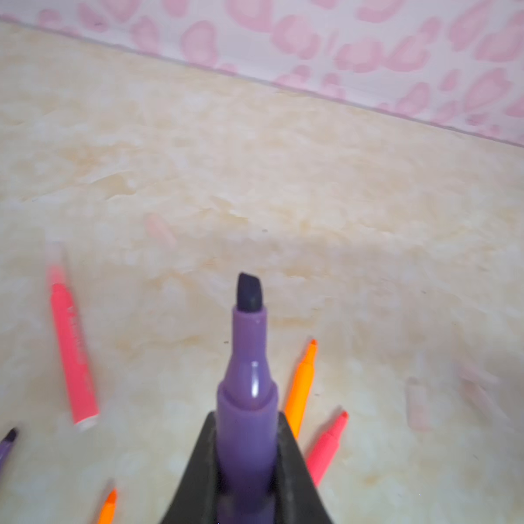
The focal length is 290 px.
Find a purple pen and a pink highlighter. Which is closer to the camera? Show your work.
Purple pen: at (247, 390), depth ≈ 6.5 cm
Pink highlighter: at (67, 324), depth ≈ 22.4 cm
Compare the depths: 6.5 < 22.4
Answer: purple pen
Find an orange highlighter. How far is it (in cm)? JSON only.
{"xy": [303, 380], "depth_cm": 25.1}
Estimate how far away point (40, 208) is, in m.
0.273
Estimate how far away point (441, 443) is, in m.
0.269
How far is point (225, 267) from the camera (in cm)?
29.3
